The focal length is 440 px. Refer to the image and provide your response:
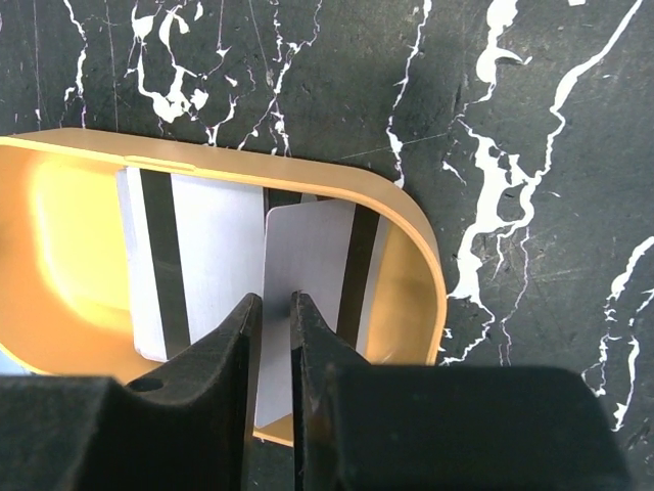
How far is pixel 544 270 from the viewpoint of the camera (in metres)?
0.17

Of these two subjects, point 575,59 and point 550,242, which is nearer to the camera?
point 575,59

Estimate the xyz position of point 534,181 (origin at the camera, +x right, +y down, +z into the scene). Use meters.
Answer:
(0.072, -0.022, 0.158)

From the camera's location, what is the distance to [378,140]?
0.16 m

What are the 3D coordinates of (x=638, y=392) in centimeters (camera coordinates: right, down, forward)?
(12.1, 5.7, 17.8)

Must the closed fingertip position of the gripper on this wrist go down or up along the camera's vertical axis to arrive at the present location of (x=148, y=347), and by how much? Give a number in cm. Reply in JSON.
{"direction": "down", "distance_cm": 2.6}

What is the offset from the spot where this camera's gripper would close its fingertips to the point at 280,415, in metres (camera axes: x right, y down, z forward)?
(0.000, 0.044, 0.014)

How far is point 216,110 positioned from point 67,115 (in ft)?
0.23

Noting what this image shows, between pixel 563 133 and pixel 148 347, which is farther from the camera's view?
pixel 148 347

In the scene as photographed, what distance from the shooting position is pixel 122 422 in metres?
0.04

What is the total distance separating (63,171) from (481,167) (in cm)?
17.3

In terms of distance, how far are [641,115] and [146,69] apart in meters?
0.17

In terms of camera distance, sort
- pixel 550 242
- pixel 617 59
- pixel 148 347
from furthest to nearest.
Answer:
pixel 148 347
pixel 550 242
pixel 617 59

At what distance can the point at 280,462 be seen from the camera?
0.23 m

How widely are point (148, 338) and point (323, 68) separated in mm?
133

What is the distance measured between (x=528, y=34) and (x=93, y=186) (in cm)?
17.7

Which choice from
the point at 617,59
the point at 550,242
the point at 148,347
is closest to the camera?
the point at 617,59

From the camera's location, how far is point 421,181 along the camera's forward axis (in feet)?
0.54

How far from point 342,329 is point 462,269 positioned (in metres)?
0.05

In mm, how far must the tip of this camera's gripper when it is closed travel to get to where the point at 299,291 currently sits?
9

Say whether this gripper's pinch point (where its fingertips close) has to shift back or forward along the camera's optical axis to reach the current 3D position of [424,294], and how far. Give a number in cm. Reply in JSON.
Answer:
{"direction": "forward", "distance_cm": 1.9}

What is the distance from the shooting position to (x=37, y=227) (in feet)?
0.64

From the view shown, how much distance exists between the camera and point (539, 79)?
147mm

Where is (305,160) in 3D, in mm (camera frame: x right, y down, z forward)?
(-9, -33, 171)

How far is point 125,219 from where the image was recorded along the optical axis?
168 mm

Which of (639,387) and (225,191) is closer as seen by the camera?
(225,191)

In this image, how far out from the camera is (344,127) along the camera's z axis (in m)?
0.16
